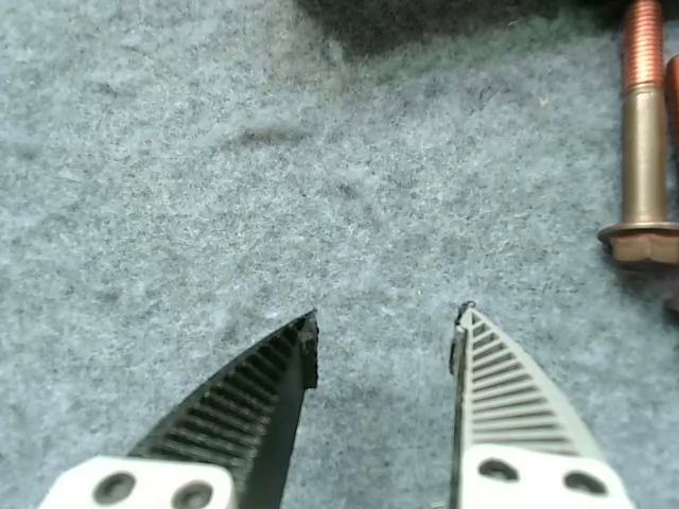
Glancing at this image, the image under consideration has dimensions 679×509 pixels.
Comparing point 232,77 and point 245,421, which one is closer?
point 245,421

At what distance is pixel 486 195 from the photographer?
13.8 cm

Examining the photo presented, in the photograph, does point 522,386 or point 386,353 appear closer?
point 522,386

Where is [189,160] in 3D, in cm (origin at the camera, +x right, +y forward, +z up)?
(-4.8, 15.3, 3.0)

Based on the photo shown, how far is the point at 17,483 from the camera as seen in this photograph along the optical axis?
151mm

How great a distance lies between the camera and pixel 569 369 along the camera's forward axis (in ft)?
0.43

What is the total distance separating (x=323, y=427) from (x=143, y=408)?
56mm

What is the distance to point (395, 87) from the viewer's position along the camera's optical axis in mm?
145

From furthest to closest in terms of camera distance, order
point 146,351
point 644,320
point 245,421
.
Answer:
1. point 146,351
2. point 644,320
3. point 245,421

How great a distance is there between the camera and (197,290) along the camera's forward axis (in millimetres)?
148

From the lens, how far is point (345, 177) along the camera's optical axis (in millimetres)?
144

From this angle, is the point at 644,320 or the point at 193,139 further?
the point at 193,139

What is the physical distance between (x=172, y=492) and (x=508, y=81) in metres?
0.13

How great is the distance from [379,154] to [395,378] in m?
0.07

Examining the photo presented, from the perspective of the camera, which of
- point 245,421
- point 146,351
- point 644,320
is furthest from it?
point 146,351

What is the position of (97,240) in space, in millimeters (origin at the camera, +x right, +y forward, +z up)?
(-78, 155, 4)

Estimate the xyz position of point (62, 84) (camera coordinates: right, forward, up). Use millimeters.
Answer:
(-94, 163, 57)

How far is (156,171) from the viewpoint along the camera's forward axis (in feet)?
0.51

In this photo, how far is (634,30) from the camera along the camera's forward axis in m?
0.13

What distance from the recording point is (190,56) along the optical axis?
0.513 feet

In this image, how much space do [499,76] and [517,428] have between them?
0.328ft

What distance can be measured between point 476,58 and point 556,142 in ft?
0.11

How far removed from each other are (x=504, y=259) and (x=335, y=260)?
4.8cm
